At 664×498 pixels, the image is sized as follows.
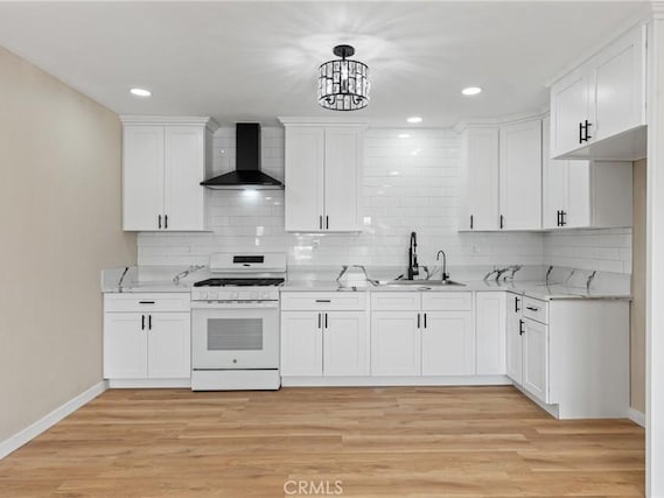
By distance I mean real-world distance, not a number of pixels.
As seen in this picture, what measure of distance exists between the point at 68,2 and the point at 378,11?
1580mm

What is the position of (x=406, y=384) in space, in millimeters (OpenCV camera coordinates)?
(692, 1252, 4235)

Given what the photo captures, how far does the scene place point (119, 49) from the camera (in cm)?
289

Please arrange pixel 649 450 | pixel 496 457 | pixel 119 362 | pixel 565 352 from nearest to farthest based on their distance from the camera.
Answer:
1. pixel 649 450
2. pixel 496 457
3. pixel 565 352
4. pixel 119 362

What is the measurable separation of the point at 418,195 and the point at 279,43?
2460 mm

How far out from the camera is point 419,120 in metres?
4.47

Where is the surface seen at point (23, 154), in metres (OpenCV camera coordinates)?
(-2.04, -0.63, 3.08)

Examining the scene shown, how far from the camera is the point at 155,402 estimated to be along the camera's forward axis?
12.7 ft

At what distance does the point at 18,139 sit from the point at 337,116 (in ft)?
8.32

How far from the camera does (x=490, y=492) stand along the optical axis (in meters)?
2.43

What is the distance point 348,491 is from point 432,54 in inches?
104

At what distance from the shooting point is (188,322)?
4.19 meters

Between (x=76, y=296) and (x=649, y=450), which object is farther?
(x=76, y=296)

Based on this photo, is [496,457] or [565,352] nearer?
[496,457]

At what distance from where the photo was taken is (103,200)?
411 centimetres

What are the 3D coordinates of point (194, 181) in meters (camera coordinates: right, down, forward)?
(-1.33, -0.65, 4.44)

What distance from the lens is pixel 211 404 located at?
3.80 m

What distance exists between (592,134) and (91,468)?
12.0 ft

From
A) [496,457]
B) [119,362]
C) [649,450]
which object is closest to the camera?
[649,450]

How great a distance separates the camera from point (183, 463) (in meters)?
2.79

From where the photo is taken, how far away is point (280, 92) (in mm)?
3675

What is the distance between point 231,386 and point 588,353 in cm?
293

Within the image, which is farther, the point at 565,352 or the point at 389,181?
the point at 389,181
